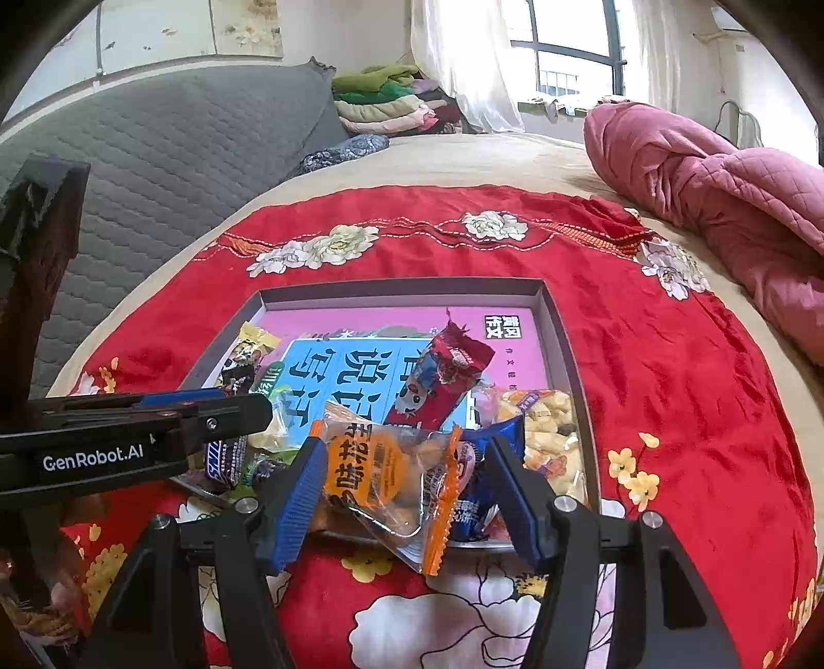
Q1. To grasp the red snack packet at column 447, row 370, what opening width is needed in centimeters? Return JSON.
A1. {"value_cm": 2.8}

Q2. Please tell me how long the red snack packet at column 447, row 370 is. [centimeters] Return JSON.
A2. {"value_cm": 5.3}

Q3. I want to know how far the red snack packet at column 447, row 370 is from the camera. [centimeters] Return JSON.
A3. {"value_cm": 14.5}

